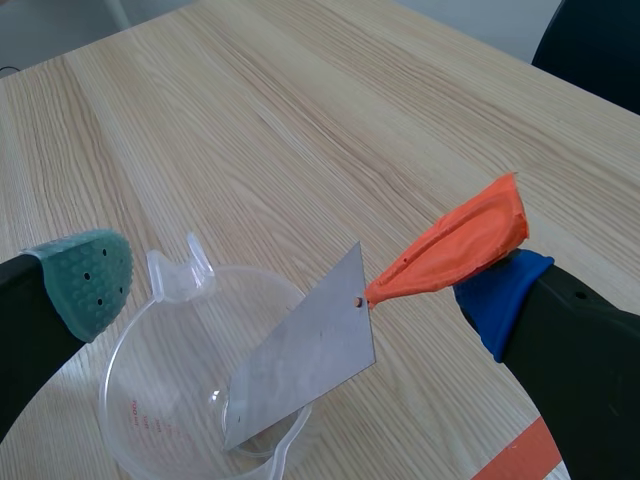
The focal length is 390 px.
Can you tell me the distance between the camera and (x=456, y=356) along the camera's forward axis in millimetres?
235

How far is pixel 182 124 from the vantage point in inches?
15.97

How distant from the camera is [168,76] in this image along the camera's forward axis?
46.6 centimetres

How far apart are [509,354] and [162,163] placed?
357mm

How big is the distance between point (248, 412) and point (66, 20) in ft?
3.63

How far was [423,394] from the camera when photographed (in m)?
0.23

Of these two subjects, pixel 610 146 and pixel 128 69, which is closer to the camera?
pixel 610 146

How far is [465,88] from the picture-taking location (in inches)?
15.22

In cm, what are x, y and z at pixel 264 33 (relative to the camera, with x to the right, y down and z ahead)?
(-8.0, -26.4, 50.1)

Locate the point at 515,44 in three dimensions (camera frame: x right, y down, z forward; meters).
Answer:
(0.385, -0.395, 0.787)

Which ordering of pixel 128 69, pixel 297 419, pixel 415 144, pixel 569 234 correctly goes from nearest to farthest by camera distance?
pixel 297 419 → pixel 569 234 → pixel 415 144 → pixel 128 69

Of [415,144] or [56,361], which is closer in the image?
[56,361]

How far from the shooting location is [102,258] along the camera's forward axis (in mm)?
97

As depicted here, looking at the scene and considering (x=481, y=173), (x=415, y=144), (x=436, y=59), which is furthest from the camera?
(x=436, y=59)

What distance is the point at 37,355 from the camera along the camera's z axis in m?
0.08

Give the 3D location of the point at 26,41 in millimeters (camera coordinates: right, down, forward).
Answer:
(-698, -458, 899)

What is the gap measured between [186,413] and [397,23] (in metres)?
0.48

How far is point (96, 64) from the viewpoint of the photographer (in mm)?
506

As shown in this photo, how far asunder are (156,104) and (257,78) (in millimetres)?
116

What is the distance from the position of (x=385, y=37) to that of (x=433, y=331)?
368 mm

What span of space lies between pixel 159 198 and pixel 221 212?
0.06m

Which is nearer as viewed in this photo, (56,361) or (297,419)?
(56,361)

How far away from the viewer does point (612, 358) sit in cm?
6.5
